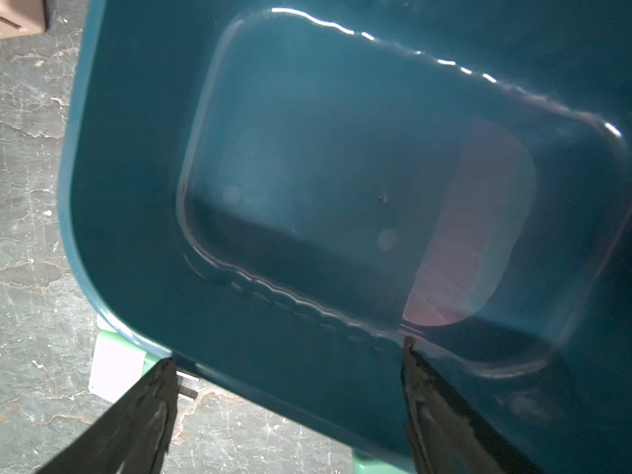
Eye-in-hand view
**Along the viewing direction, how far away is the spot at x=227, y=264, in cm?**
15.2 cm

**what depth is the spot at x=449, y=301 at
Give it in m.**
0.158 m

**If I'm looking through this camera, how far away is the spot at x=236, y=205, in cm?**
15.0 cm

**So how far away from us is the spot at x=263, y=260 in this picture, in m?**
0.154 m

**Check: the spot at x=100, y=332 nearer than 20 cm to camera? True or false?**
True

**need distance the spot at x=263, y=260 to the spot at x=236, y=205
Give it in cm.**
3.4 cm

